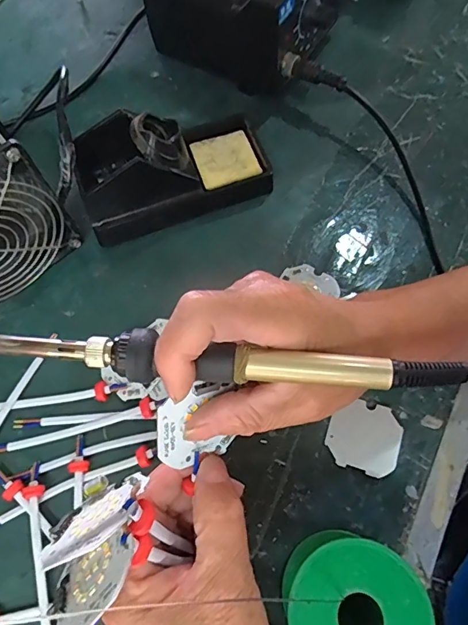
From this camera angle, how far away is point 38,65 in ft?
1.494

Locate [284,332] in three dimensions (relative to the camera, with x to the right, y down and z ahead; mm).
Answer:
(21, 8, 187)

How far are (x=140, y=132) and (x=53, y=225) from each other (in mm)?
93

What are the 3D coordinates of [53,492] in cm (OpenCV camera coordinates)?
(-12.0, 12.0, 30.5)

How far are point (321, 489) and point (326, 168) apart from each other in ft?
0.860

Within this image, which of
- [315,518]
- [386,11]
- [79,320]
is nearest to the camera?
[315,518]

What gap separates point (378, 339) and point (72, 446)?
0.221 metres

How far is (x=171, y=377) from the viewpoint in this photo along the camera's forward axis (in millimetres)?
178

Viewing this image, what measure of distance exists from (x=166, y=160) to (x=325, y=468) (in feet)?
0.802

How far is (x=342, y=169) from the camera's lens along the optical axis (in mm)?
398

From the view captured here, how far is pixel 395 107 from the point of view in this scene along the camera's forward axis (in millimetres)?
416

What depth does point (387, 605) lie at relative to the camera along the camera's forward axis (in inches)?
8.73

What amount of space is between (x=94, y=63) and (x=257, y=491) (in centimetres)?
42.4

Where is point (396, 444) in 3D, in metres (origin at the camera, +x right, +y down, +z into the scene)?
(0.109, 0.088, 0.306)

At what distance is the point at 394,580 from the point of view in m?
0.225

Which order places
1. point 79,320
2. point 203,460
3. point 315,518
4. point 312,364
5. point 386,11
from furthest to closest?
point 386,11
point 79,320
point 315,518
point 203,460
point 312,364

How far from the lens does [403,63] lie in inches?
17.14

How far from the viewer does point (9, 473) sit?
313mm

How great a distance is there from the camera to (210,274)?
0.366 metres

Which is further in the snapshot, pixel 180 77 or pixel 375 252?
pixel 180 77

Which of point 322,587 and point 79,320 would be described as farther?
point 79,320

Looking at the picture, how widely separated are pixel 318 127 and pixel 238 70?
88mm

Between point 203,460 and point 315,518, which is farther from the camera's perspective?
point 315,518
